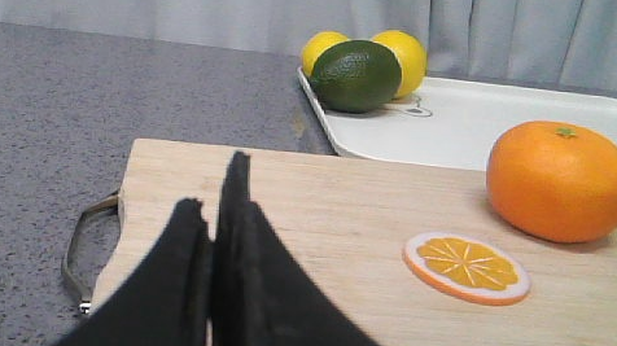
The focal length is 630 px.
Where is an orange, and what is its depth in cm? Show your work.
Pixel: (561, 182)
Opposite edges: (546, 239), (574, 126)
Size in pixels = √((574 - 546)² + (239 - 126)²) = 116 px
True size ≈ 6.6 cm
Distance from the camera = focal length × true size / size in pixels = 630 × 6.6 / 116 = 35.8 cm
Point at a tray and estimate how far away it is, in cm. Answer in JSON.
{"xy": [449, 123], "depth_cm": 58.1}
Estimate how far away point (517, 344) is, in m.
0.26
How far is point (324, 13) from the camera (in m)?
0.79
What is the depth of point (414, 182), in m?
0.41
